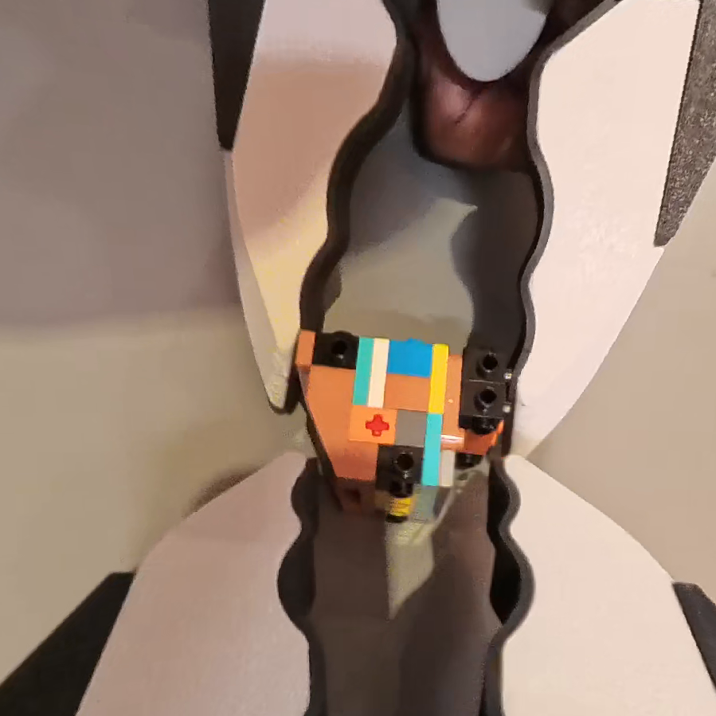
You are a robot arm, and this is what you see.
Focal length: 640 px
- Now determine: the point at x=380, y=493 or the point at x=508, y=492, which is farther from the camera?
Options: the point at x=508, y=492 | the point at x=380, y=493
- the point at x=380, y=493
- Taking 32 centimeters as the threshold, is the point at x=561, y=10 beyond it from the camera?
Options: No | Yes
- No
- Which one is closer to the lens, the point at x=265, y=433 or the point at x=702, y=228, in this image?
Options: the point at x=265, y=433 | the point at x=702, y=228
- the point at x=265, y=433
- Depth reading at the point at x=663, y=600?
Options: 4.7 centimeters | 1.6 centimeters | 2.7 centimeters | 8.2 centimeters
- 8.2 centimeters
